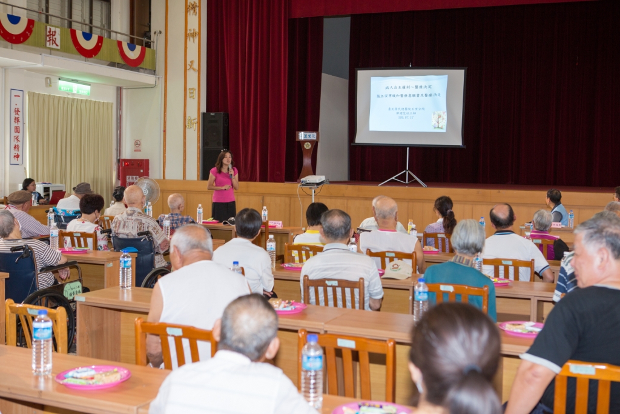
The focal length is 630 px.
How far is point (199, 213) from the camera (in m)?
8.055
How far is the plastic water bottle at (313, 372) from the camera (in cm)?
212.5
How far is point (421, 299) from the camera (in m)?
3.062
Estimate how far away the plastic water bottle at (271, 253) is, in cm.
527.7
